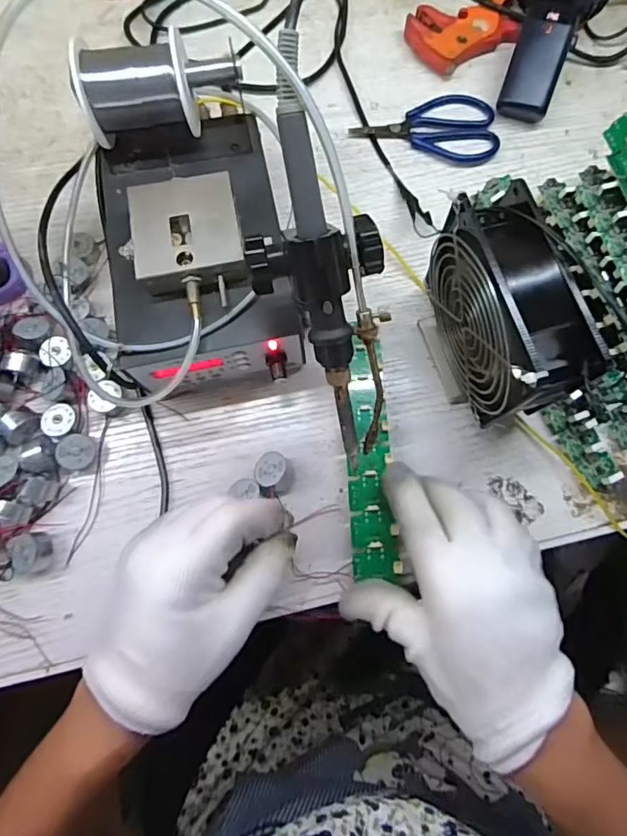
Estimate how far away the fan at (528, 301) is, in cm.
32.2
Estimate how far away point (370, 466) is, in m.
0.340
